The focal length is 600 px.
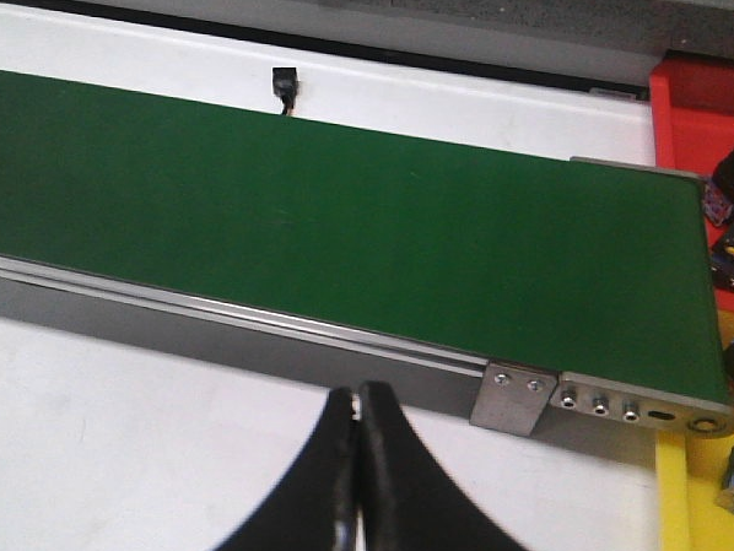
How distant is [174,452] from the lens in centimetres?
33.3

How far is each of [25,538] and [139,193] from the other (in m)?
0.19

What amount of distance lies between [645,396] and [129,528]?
259mm

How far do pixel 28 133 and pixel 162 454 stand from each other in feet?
0.73

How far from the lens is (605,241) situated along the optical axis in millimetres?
337

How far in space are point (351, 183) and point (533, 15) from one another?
23.2 centimetres

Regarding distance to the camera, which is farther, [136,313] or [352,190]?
[352,190]

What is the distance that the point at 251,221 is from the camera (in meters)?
0.34

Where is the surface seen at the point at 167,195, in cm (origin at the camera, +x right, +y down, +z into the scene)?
(-11.7, -4.7, 35.3)

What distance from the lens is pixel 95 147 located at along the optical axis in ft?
1.24

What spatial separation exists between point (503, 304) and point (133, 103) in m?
0.28

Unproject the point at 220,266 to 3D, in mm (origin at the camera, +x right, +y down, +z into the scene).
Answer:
(-78, -5, 322)

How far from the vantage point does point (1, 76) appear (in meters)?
0.42

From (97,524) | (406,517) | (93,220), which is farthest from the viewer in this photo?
(93,220)

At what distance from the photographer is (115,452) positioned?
0.33m

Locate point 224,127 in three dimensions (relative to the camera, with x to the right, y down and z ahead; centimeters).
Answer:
(-9.3, -9.6, 39.0)

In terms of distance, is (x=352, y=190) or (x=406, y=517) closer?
(x=406, y=517)

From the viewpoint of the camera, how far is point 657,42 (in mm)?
470

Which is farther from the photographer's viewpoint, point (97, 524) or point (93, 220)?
point (93, 220)

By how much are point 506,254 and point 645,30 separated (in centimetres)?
25.6

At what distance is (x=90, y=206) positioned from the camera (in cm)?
34.7

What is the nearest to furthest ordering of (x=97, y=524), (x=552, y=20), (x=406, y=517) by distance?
(x=406, y=517), (x=97, y=524), (x=552, y=20)

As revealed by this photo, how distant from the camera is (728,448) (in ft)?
1.09
